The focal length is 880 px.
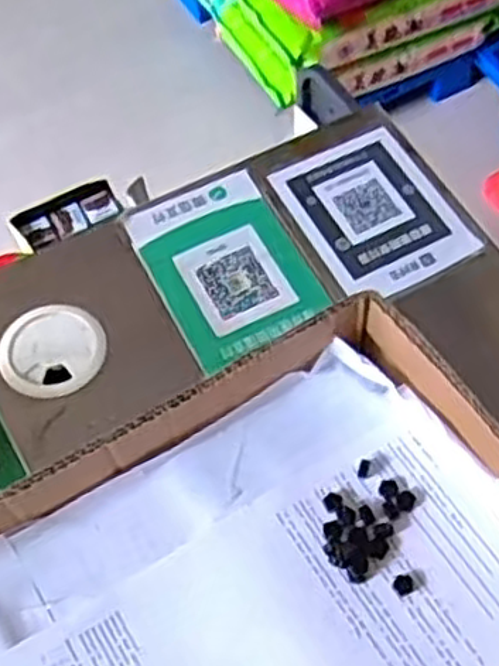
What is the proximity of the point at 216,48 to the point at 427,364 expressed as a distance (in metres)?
1.51

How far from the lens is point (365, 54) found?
1681 millimetres

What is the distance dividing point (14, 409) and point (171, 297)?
0.411ft

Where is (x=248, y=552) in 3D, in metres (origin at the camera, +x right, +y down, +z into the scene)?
(-0.001, 0.123, 0.487)

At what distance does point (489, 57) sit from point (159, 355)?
1475 millimetres

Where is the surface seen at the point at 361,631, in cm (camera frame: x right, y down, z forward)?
(6.0, 16.0, 45.6)

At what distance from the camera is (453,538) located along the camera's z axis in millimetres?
480

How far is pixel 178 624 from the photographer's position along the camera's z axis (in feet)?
1.54

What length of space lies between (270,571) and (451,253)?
0.842 feet

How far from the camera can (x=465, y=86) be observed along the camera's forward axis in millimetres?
1880

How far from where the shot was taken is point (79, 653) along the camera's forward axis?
18.18 inches

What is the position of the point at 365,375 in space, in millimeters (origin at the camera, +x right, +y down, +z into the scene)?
(69, 26, 524)

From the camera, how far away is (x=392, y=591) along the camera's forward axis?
46.5 cm

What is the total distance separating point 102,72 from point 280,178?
138.3 centimetres

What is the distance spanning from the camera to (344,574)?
0.47 meters

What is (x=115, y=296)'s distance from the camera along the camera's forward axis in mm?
605

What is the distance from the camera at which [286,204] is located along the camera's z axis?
63.7 cm

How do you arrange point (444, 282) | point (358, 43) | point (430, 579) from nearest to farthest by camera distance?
1. point (430, 579)
2. point (444, 282)
3. point (358, 43)

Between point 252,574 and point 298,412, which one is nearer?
point 252,574

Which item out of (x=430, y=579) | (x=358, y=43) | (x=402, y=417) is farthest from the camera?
(x=358, y=43)

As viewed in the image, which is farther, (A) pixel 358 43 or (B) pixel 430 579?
(A) pixel 358 43

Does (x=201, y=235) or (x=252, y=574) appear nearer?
(x=252, y=574)

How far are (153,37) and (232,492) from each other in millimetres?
1610
